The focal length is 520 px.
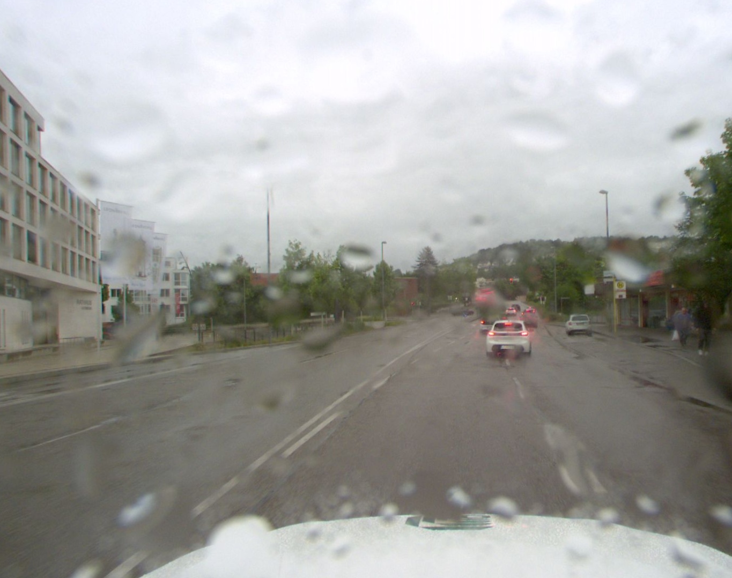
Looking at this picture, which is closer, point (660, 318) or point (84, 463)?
point (84, 463)

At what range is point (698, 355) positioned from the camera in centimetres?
1565

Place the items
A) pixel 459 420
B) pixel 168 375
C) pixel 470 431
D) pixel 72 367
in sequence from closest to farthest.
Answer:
pixel 470 431
pixel 459 420
pixel 168 375
pixel 72 367

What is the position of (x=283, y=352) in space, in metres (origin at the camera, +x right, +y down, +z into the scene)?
(-3.35, 2.76, 23.04)

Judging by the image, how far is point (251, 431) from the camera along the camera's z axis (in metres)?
7.35

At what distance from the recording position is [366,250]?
50.8m

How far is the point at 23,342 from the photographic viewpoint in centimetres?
4983

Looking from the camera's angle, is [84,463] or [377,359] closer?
[84,463]

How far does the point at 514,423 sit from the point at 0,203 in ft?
156

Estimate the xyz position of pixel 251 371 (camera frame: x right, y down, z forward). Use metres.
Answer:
(-3.23, 2.44, 15.92)

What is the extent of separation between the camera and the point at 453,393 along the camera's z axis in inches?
405

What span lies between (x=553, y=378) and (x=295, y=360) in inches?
420

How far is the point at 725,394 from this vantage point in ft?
29.7

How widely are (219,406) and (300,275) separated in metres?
25.2

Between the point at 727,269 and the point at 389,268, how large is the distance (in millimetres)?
42964

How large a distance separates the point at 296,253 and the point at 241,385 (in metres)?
23.1

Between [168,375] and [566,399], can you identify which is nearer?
[566,399]

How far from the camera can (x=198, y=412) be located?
918 centimetres

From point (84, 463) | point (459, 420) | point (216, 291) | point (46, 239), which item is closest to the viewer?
point (84, 463)

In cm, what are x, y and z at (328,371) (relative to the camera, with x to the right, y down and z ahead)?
(-95, 234, 1496)

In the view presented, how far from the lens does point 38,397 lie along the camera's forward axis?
469 inches

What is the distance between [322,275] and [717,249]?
87.8 feet

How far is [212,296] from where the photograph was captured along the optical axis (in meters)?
81.5
